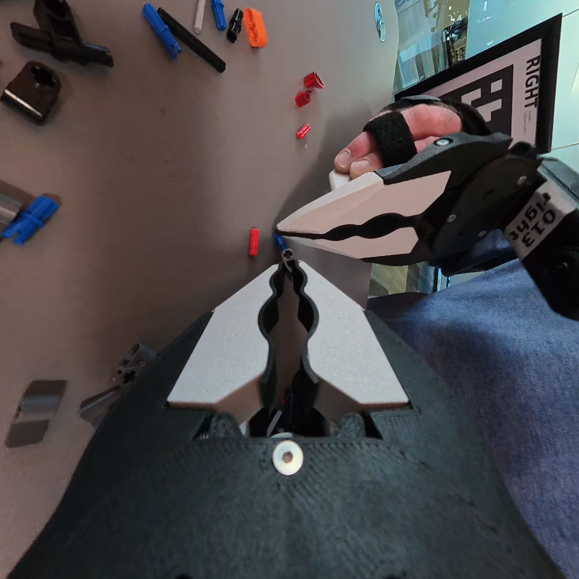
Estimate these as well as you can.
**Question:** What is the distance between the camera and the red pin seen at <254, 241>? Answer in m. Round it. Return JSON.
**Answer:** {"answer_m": 0.14}

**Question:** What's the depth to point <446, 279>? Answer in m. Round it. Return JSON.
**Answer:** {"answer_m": 3.12}

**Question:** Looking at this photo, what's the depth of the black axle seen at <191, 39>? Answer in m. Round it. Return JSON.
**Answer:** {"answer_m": 0.11}

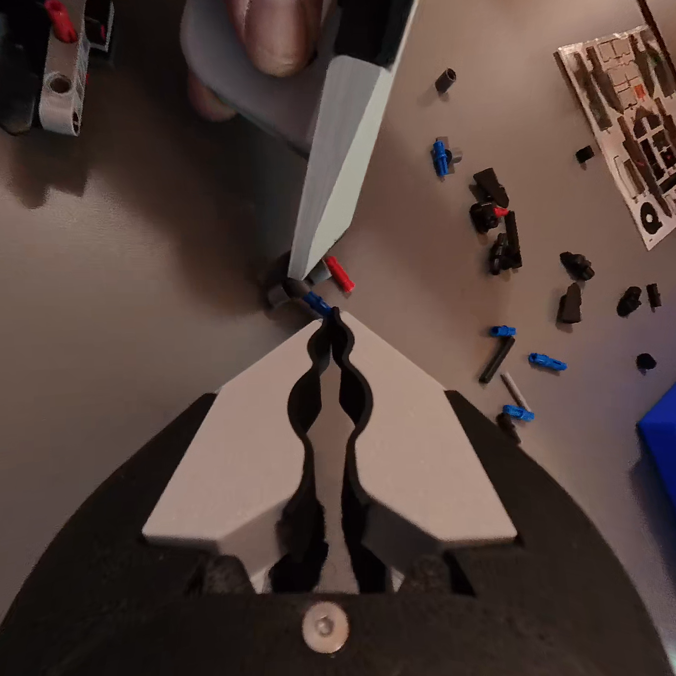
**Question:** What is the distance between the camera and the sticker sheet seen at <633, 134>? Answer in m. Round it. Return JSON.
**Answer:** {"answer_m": 0.30}

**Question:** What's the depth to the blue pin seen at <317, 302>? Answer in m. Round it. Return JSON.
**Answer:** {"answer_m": 0.15}

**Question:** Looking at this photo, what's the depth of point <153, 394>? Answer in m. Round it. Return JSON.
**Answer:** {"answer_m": 0.12}

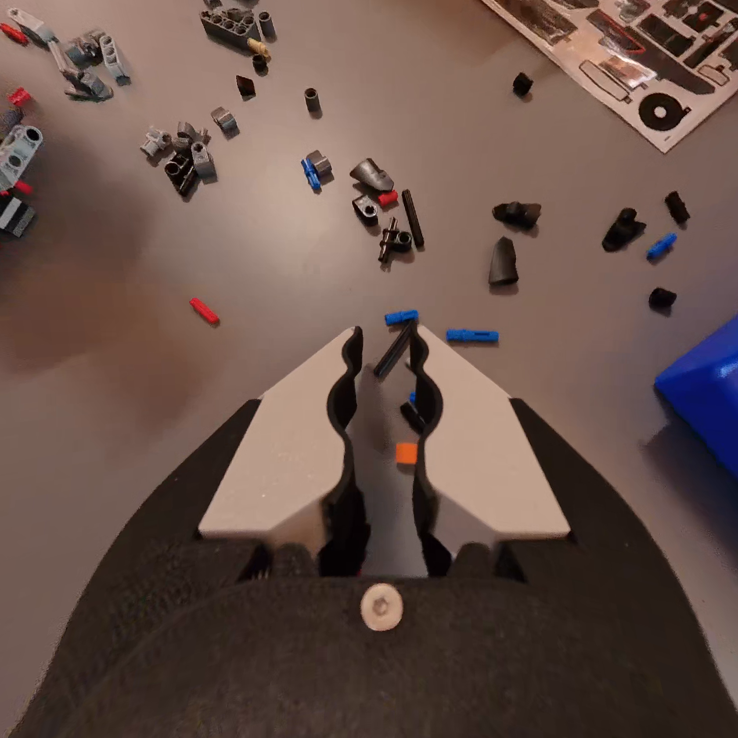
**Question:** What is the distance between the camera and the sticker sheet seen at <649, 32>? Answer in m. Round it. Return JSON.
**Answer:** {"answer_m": 0.20}

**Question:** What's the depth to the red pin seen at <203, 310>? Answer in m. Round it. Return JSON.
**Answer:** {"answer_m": 0.17}

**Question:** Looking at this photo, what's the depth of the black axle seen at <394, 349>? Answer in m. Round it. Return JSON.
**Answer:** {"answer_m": 0.16}

